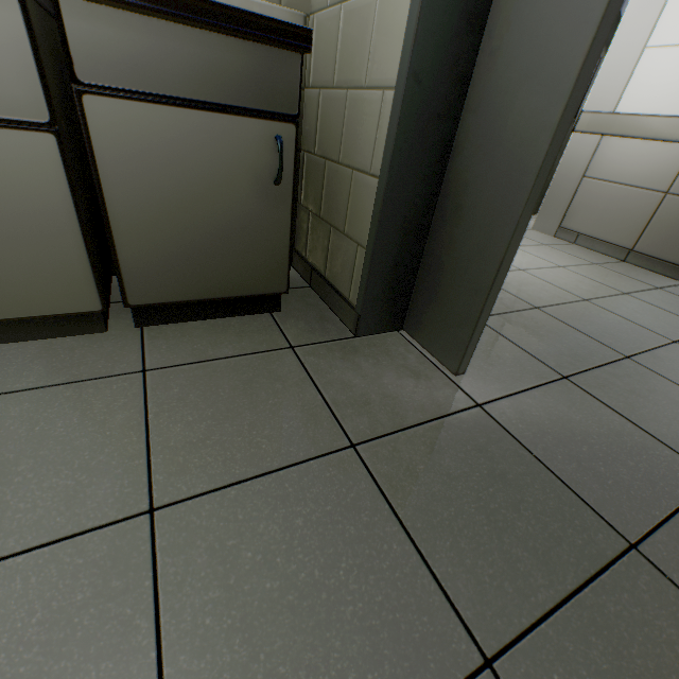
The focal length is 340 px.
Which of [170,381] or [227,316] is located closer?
[170,381]

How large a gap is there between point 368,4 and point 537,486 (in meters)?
1.55

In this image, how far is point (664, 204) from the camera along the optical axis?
2.91 meters

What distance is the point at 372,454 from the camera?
3.07 feet

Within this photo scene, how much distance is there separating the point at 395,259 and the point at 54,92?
1111 millimetres

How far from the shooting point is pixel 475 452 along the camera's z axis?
99cm

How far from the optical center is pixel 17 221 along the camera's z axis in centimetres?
93

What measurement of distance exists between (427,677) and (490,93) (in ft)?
4.58

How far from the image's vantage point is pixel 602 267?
115 inches

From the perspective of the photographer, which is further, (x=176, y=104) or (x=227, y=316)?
(x=227, y=316)

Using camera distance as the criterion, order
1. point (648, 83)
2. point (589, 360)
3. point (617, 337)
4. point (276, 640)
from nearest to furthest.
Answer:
point (276, 640)
point (589, 360)
point (617, 337)
point (648, 83)

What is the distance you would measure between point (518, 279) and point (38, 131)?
250cm

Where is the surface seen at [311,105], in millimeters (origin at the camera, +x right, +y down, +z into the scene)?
(-127, -1058, 1535)

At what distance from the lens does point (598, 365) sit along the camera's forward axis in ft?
4.97

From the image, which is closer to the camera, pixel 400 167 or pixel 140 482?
pixel 140 482

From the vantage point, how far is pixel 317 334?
55.6 inches

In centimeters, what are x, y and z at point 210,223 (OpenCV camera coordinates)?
(-44, -40, 116)

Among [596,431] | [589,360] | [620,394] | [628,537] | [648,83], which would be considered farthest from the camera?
[648,83]

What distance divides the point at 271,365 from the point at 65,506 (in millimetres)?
646

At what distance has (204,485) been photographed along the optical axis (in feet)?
2.61

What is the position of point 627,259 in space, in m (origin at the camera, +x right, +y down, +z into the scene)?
(2.70, -0.75, 3.18)

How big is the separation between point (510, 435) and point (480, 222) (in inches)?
27.1

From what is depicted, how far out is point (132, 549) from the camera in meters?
0.67
